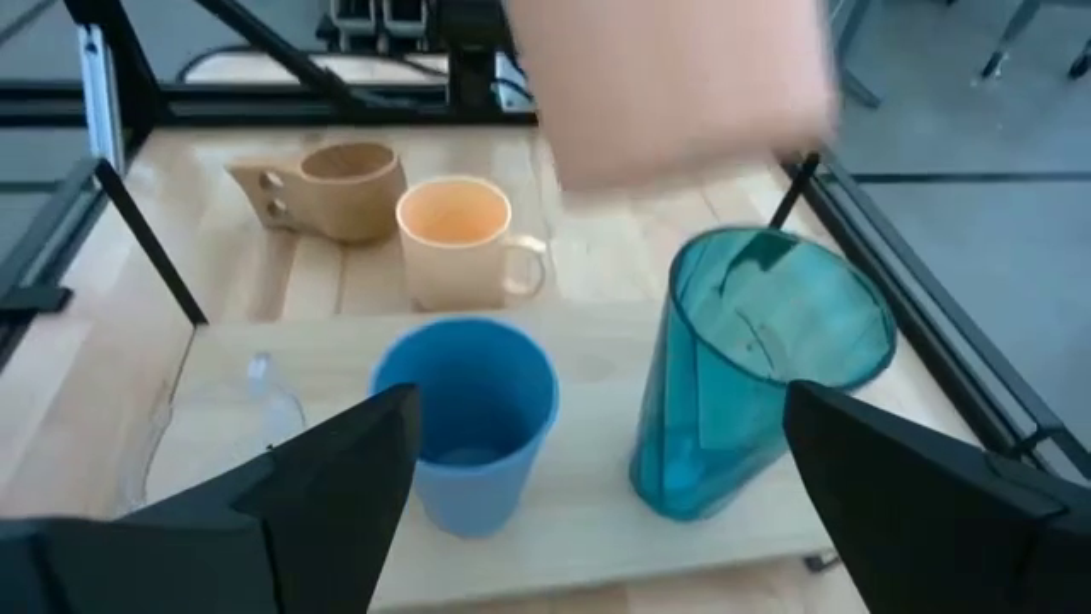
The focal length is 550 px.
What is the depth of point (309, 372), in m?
0.363
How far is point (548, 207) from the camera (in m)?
0.572
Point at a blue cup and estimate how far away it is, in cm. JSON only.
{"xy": [479, 369], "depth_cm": 28.5}
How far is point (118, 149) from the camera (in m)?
0.548
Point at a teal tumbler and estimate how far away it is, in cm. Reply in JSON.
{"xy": [778, 318], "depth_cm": 26.2}
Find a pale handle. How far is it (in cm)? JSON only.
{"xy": [520, 241], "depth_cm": 41.8}
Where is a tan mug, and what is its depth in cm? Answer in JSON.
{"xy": [328, 193], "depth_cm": 46.3}
